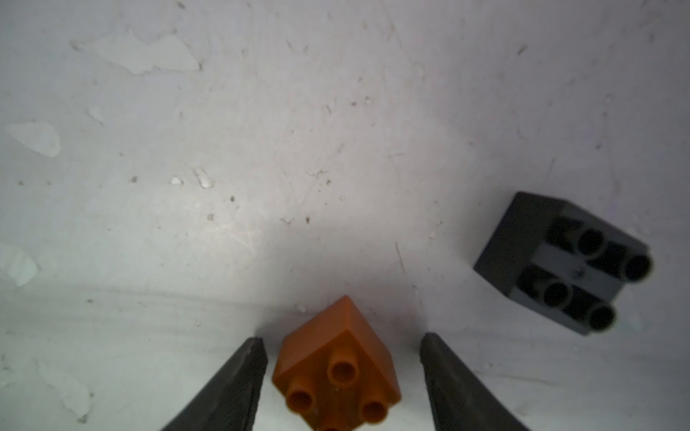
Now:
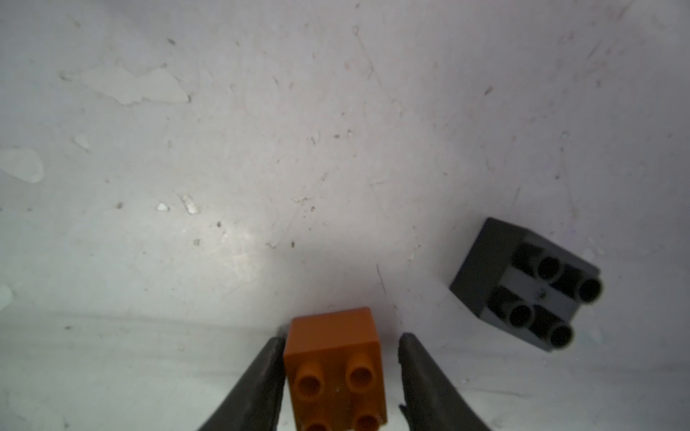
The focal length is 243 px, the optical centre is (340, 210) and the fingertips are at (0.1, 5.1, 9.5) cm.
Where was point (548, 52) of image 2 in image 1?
[593, 4]
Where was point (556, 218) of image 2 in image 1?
[595, 193]
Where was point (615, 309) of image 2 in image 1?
[659, 293]
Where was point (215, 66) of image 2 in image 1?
[225, 31]
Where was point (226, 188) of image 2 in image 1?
[239, 161]
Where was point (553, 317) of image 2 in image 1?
[592, 298]
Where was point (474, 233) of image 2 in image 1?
[502, 209]
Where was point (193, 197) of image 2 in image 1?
[206, 171]
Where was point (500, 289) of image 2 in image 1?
[532, 267]
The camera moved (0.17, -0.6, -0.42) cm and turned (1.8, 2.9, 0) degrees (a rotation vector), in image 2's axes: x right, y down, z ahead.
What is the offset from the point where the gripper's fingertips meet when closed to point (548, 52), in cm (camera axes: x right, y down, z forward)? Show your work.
Match in image 1: (593, 4)
Lens distortion: small
With the camera's turn undone = (593, 4) rotated by (-1.8, -2.9, 0) degrees = (563, 26)
Disparity in y = 26 - 52 = -26 px
Pixels from centre = 26 - 210 = -184 px
Depth = (focal length * move down - pixels from centre * move ahead) / disparity = (243 * (-0.6) - (-184) * (-0.42)) / (-26) = (-145.8 - 77.28) / (-26) = -223.08 / (-26) = 8.6 cm
Right of the camera: about 7.4 cm
Down from the camera: about -5.2 cm
Offset = (right, down, depth) - fingertips = (7.4, -5.2, 8.6) - (0.1, 5.1, 9.5) = (7.3, -10.3, -0.9) cm
Between the fingers? no
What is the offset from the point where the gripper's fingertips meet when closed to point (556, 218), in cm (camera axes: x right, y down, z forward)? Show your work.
Match in image 1: (595, 193)
Lens distortion: small, but non-square pixels can throw off triangulation
Depth: about 9.6 cm
Right of the camera = (x - centre x) * depth / focal length = (556 - 340) * 9.6 / 243 = 8.5 cm
Down from the camera = (y - centre y) * depth / focal length = (218 - 210) * 9.6 / 243 = 0.3 cm
Offset = (right, down, depth) - fingertips = (8.5, 0.3, 9.6) - (0.1, 5.1, 9.5) = (8.4, -4.8, 0.1) cm
Between the fingers? no
